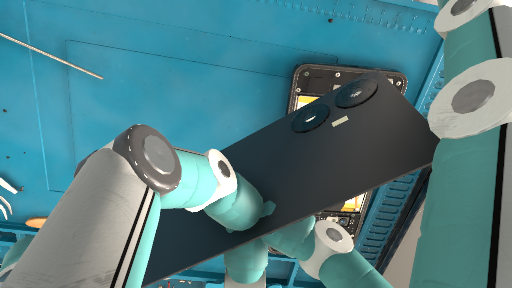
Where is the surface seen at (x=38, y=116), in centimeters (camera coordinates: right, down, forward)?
(-14.7, -1.9, 22.0)

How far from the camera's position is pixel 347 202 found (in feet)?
0.836

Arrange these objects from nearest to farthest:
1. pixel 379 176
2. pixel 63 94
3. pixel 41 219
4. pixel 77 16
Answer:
1. pixel 379 176
2. pixel 77 16
3. pixel 63 94
4. pixel 41 219

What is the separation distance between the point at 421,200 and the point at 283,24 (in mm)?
168

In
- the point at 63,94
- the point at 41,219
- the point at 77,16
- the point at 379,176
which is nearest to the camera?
the point at 379,176

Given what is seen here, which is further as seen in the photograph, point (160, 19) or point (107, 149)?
point (160, 19)

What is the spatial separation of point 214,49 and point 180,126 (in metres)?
0.059

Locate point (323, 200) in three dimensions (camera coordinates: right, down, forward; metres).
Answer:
(0.023, 0.020, 0.112)

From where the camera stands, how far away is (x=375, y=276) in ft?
0.361

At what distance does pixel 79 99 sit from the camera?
21.5 centimetres

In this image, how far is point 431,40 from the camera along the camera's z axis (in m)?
0.206

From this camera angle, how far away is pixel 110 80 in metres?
0.210

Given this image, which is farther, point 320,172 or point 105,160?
point 320,172

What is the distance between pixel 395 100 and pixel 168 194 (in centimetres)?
9.8

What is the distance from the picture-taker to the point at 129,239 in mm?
55

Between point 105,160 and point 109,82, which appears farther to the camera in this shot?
point 109,82

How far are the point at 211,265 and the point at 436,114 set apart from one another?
266 millimetres

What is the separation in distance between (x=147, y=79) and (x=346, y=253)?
0.529 ft

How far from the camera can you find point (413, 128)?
0.375 ft

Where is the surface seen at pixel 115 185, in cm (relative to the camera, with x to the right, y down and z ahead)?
(-2.7, 0.8, 6.1)

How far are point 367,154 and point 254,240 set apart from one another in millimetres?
51

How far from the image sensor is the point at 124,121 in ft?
0.734

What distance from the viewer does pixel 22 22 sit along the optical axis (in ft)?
0.630
